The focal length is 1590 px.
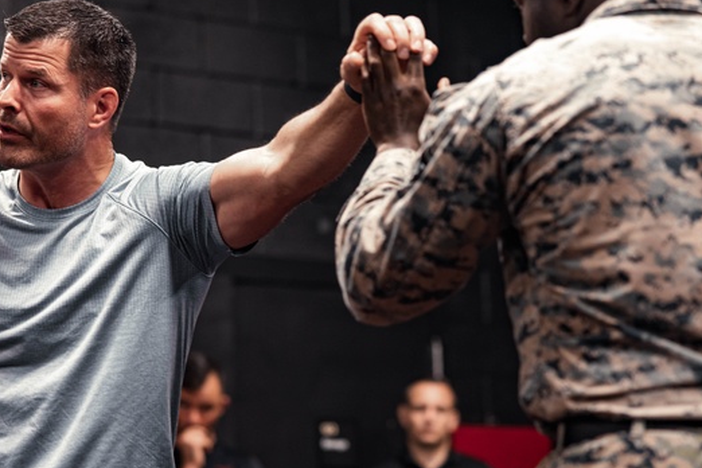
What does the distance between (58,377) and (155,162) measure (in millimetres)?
4152

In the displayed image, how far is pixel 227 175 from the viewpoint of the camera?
8.80 feet

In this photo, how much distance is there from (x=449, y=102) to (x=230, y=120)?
4.91m

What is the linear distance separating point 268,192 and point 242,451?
161 inches

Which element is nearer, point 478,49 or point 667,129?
point 667,129

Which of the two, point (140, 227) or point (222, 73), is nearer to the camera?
point (140, 227)

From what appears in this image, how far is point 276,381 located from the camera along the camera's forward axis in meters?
6.82

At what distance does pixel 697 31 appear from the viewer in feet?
6.82

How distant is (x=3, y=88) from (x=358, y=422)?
4.42 m

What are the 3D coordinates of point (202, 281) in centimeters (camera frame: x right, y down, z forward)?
(-26, 8, 274)

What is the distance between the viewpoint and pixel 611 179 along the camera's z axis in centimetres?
195

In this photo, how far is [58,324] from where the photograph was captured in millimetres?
2602

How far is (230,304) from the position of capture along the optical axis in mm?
6742

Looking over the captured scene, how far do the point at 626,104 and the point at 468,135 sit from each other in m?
0.20

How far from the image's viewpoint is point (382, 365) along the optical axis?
7.12 meters

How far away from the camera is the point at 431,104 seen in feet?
7.28

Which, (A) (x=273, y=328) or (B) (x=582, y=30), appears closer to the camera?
(B) (x=582, y=30)

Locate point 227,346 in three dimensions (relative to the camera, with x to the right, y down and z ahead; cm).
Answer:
(-52, 47, 670)

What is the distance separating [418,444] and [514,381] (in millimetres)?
1173

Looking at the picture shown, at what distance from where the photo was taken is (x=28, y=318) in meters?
2.60

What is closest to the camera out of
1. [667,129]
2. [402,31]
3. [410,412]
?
[667,129]

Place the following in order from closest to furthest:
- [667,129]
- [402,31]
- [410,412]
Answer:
[667,129]
[402,31]
[410,412]

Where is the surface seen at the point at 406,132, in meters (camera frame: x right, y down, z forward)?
(0.08, -0.15, 2.31)
